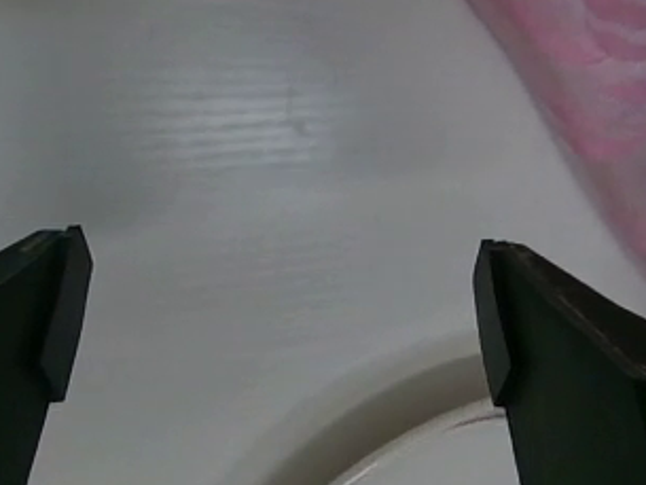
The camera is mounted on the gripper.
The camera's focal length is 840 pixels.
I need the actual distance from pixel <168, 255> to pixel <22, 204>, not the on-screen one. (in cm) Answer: Approximately 4.0 cm.
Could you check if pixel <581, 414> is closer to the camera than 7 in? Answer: yes
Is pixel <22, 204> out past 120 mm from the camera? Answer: yes
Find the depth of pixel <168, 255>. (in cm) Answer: It's about 21.8 cm away.
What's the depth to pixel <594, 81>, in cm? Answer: The camera is 23.9 cm from pixel <594, 81>.
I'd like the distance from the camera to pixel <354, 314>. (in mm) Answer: It's about 257 mm away.
